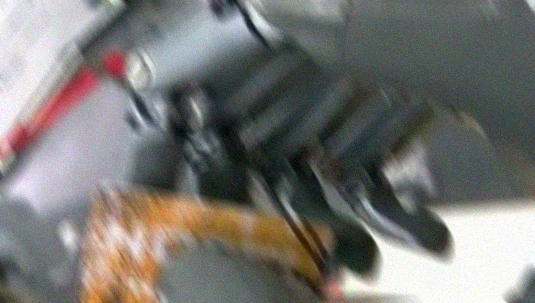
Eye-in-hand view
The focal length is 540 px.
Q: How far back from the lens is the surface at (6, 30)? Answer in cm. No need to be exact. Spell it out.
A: Five hundred forty-eight centimetres.
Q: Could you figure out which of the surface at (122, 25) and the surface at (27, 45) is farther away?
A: The surface at (27, 45).
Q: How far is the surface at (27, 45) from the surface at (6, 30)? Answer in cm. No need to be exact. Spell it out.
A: Twenty-six centimetres.
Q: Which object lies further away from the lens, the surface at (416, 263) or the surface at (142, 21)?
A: The surface at (142, 21).
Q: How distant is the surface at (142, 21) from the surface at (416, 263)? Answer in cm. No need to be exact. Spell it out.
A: Eighty-five centimetres.
